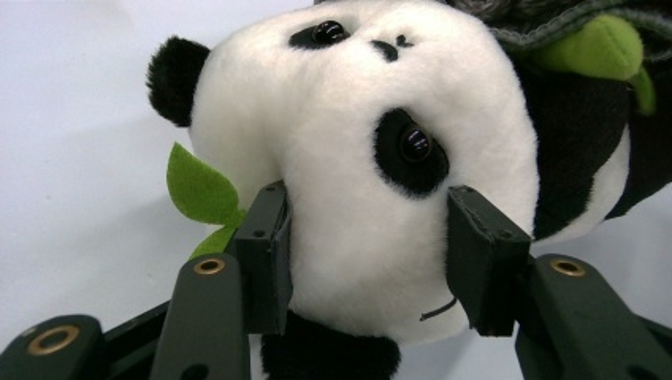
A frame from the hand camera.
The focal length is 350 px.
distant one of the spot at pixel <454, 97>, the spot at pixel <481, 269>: the spot at pixel <454, 97>
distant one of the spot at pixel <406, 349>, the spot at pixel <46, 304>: the spot at pixel <406, 349>
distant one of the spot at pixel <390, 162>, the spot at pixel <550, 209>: the spot at pixel <550, 209>
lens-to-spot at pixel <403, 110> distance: 4.1 inches
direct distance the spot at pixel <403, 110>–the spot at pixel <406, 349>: 4.2 inches
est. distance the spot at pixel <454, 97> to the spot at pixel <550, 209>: 2.7 inches
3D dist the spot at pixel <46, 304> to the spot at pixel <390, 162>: 5.3 inches
